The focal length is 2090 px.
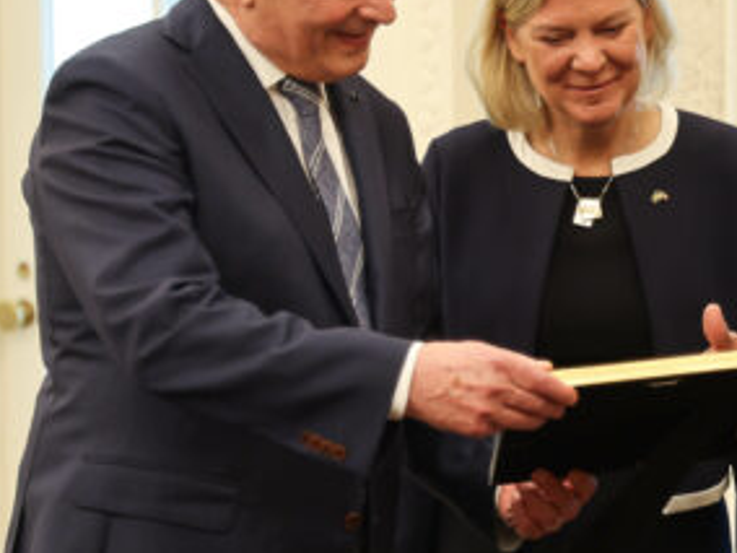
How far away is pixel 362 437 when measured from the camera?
204 centimetres

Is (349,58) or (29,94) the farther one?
(29,94)

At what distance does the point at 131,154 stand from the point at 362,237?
0.30 meters

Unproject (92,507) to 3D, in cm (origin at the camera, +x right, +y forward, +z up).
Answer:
(-27, 206, -22)

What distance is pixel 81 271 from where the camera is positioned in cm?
205

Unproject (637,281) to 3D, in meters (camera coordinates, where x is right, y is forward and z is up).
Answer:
(0.32, 2.50, -0.01)

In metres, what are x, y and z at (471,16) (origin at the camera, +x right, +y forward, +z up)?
(0.21, 4.27, 0.53)

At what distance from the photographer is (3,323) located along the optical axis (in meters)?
5.20

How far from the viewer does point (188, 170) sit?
6.89 ft

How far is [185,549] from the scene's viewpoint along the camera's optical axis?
206cm

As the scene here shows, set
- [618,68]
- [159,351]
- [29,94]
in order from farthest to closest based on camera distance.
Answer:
[29,94]
[618,68]
[159,351]

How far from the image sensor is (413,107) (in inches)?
169

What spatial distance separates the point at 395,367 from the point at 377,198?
0.28m

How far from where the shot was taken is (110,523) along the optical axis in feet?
6.76

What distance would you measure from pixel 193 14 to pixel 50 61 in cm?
307

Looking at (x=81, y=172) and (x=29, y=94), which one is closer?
(x=81, y=172)

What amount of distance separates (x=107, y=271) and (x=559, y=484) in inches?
24.8

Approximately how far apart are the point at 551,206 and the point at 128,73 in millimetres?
644

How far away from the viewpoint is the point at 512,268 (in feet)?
8.27

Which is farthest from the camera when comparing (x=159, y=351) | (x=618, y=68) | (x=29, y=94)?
(x=29, y=94)

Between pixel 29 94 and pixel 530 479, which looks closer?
pixel 530 479

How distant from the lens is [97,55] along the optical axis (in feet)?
6.89

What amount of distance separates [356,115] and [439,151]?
350 mm
